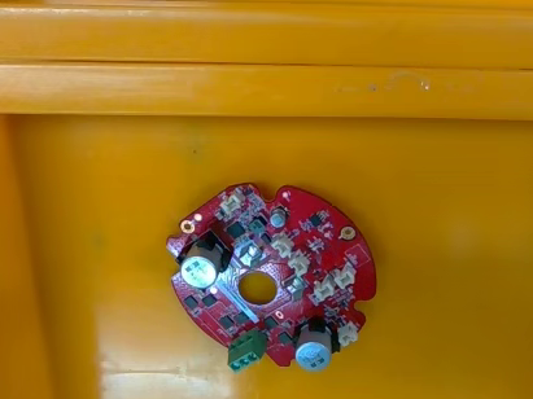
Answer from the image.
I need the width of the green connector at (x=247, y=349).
That'd be about 1.4 cm.

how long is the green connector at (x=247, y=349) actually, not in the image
2.2 cm end to end.

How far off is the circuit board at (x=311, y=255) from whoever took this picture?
Around 22.1 cm.

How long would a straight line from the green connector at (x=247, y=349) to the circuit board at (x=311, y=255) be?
Looks like 5.3 cm.

